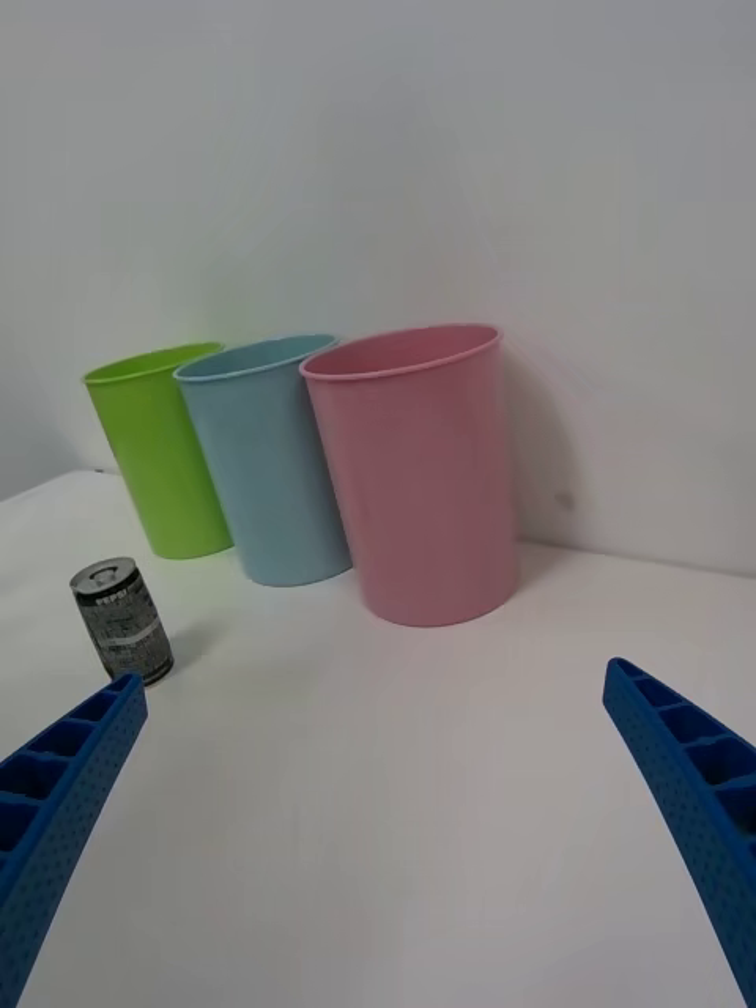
width across the small aluminum can: 5.7cm
pixel of the lime green bin: (156, 449)
light blue bin pixel: (270, 457)
